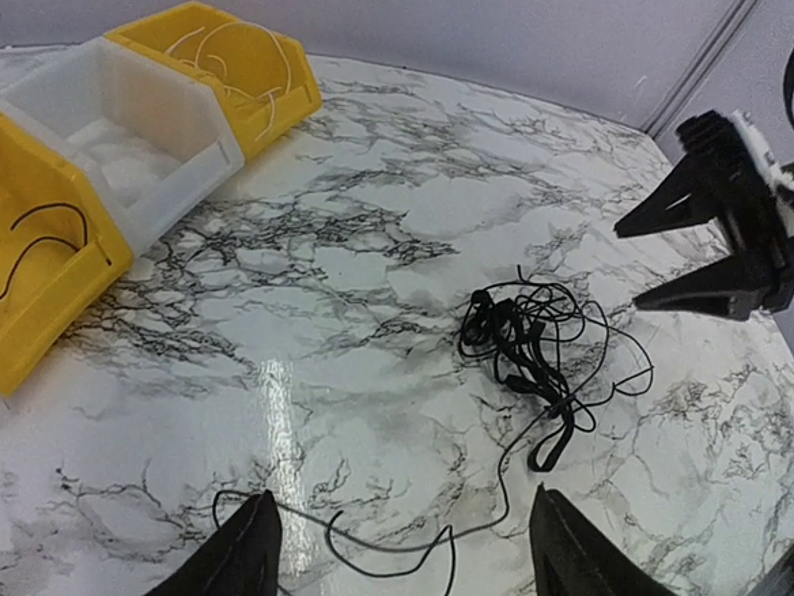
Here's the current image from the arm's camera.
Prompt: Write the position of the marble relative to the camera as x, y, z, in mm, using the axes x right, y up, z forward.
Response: [-82, -47, 284]

